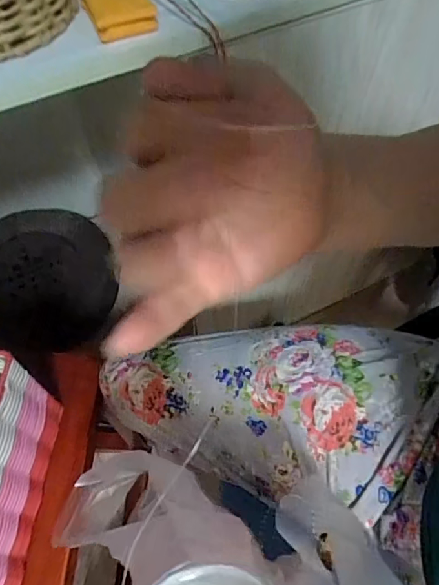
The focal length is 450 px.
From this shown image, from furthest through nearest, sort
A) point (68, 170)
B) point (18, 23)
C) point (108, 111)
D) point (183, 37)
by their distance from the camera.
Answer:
point (68, 170)
point (108, 111)
point (183, 37)
point (18, 23)

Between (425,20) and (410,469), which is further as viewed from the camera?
(425,20)

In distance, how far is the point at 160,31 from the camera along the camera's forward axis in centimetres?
36.0

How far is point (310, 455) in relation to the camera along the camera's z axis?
16.84 inches

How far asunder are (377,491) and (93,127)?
98.4 cm

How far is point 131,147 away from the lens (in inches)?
43.96

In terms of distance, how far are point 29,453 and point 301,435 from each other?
274mm

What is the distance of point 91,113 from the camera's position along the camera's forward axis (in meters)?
1.041

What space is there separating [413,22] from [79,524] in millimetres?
577

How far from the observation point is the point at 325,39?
17.49 inches

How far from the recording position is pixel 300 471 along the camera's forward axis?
0.431 m

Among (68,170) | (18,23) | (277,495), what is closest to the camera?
(18,23)

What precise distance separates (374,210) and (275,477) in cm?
31.4

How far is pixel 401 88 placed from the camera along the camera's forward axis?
56.2 cm

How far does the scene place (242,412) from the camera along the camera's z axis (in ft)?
1.463

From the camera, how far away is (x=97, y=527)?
0.345m

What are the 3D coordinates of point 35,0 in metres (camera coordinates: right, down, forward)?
(-0.134, -0.213, 0.325)

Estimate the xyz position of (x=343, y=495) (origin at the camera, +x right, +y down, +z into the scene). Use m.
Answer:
(0.117, 0.191, 0.430)

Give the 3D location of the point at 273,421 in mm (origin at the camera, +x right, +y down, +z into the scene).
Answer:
(52, 124, 436)

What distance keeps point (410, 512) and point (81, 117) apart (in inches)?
39.99

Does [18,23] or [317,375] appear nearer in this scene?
[18,23]

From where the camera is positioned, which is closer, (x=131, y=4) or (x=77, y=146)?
(x=131, y=4)

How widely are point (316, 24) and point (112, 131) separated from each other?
30.03 inches
